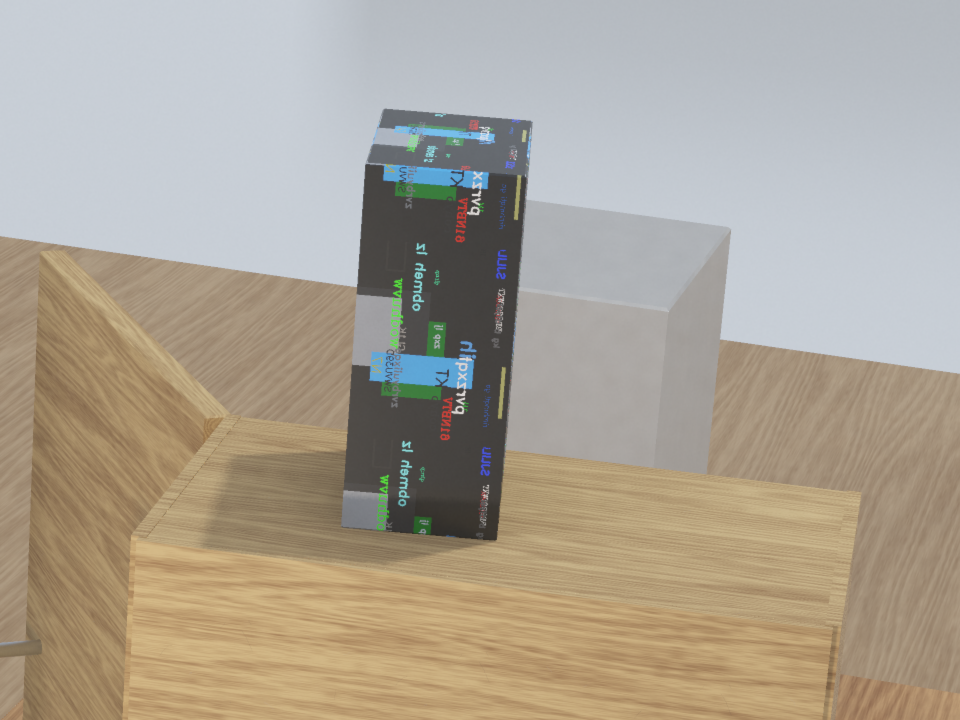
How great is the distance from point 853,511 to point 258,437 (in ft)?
0.86

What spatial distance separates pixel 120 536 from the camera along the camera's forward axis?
5.171ft

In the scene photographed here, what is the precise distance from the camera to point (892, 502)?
4981 millimetres

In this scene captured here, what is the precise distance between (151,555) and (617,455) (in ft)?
9.53

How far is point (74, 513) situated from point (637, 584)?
45.5 cm

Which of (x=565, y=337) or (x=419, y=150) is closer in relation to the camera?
(x=419, y=150)

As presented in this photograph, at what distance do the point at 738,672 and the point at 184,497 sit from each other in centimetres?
24.6

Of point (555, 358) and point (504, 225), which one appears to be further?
point (555, 358)

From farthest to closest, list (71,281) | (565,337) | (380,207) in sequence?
(565,337)
(71,281)
(380,207)

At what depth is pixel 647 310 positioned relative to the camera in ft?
13.50

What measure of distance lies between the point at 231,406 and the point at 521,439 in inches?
42.68

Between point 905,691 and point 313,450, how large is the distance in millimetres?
1301

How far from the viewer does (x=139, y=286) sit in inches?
228.71

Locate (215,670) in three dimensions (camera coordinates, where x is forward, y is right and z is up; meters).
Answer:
(1.300, -0.107, -0.125)

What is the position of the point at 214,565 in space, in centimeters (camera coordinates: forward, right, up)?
(128.7, -10.6, -8.2)

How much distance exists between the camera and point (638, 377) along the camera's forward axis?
4142 millimetres

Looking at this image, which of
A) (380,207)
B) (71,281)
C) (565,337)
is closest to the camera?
(380,207)

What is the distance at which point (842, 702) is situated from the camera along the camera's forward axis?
2.59 m

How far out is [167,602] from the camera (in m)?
1.29

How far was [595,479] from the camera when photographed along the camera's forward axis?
140.3 cm

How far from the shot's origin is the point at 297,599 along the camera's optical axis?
1286 mm

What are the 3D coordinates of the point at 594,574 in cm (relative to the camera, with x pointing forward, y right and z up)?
(129.2, 4.6, -8.6)

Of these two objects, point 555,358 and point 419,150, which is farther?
point 555,358
